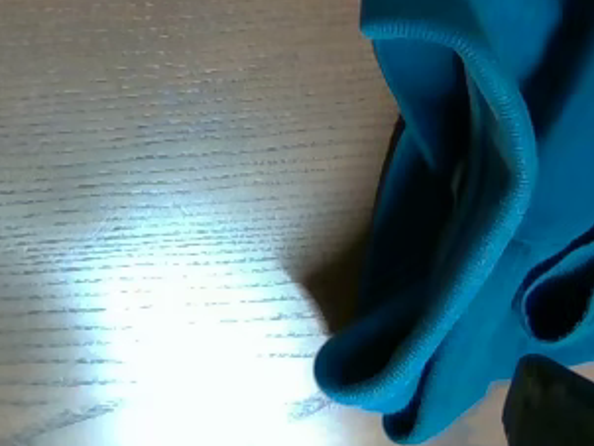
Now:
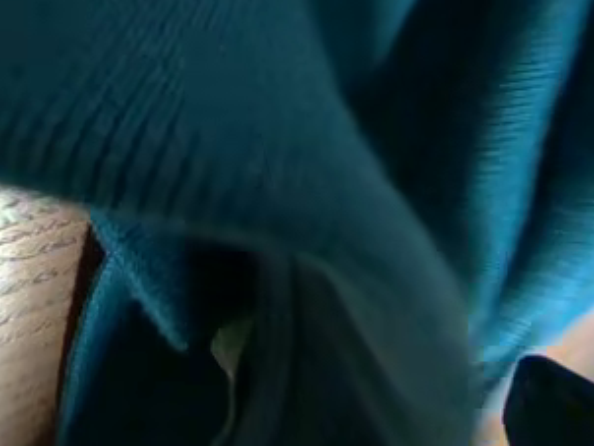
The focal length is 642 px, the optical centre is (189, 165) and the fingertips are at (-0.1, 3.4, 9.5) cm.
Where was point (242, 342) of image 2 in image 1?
[461, 173]
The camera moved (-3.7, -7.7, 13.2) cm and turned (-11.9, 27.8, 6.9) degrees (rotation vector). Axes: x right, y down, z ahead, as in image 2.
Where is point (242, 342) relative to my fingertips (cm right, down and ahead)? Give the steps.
In image 1: (461, 173)
Lens distortion: small
Without the rotation = (461, 173) rotated by (11.9, -27.8, -6.9) degrees = (128, 27)
Parallax in y = 27 − 342 = -315 px
Pixels from centre = 27 − 165 = -138 px
Depth = (focal length × move down − pixels from centre × move ahead) ÷ parallax = (642 × (-7.7) − (-138) × 13.2) ÷ (-315) = (-4943.4 − (-1821.6)) ÷ (-315) = -3121.8 ÷ (-315) = 9.9 cm
Right of the camera = (x − centre x) × depth ÷ focal length = (242 − 189) × 9.9 ÷ 642 = 0.8 cm
Down from the camera = (y − centre y) × depth ÷ focal length = (342 − 165) × 9.9 ÷ 642 = 2.7 cm
Offset = (right, down, depth) − fingertips = (0.8, 2.7, 9.9) − (-0.1, 3.4, 9.5) = (0.9, -0.7, 0.4) cm
Between the fingers? maybe
